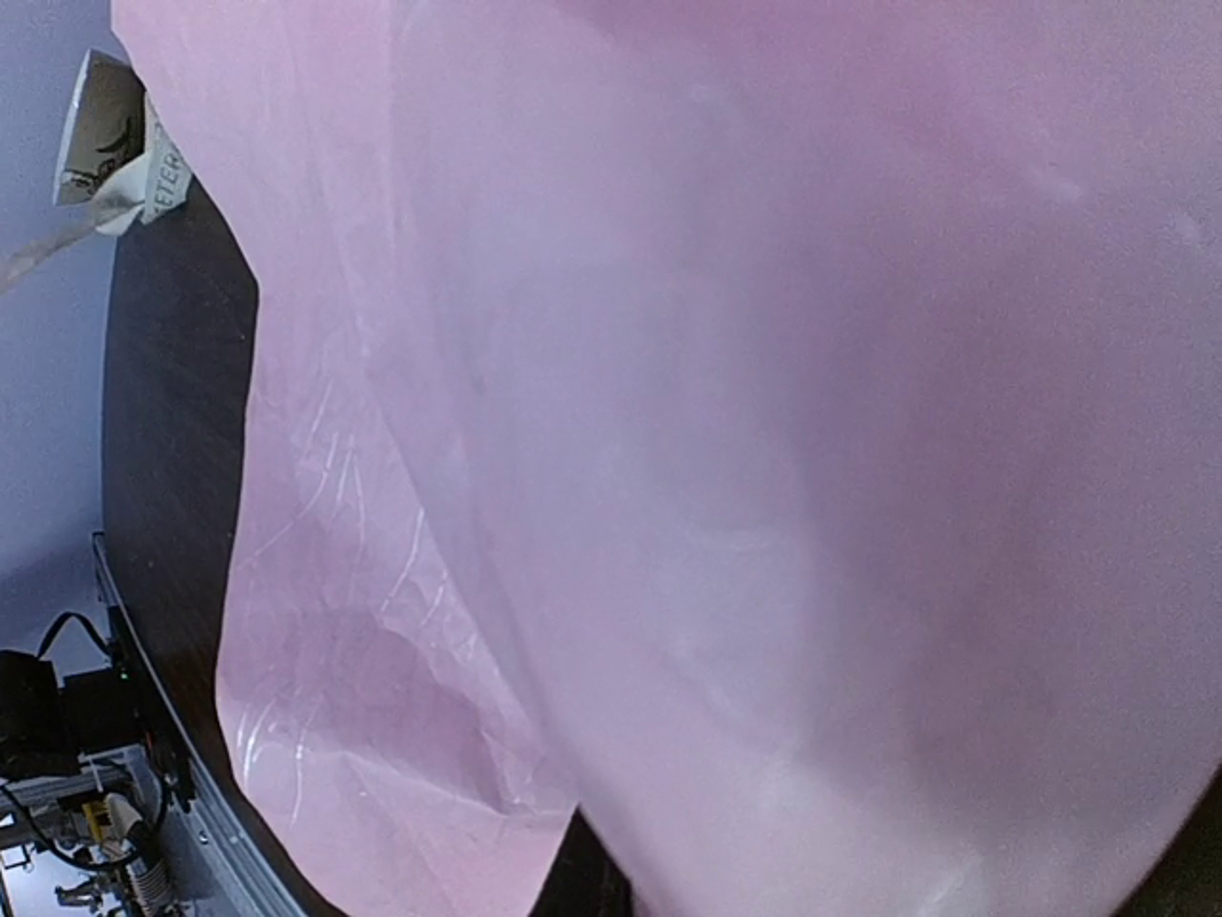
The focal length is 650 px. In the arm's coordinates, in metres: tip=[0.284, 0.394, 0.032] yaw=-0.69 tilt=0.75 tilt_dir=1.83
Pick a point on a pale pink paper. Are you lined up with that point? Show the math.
Pale pink paper: pixel (774, 335)
Going straight down, the gripper lands at: (685, 764)
Gap right in the picture ≈ 0.018 m
Gap up in the picture ≈ 0.071 m
Picture right, in the arm's axes = (cos(yaw), sin(yaw)) = (cos(-0.69), sin(-0.69)) = (0.771, -0.637)
Picture up, in the arm's axes = (-sin(yaw), cos(yaw)) = (0.637, 0.771)
Move = gap right × picture right + gap up × picture up = 0.018 × (0.771, -0.637) + 0.071 × (0.637, 0.771) = (0.059, 0.043) m
New position = tip + move = (0.284, 0.394) + (0.059, 0.043) = (0.343, 0.437) m
Distance to move = √(0.059² + 0.043²) = 0.073 m
Lined up (within 0.02 m)? 0.073 ≥ 0.02, so no
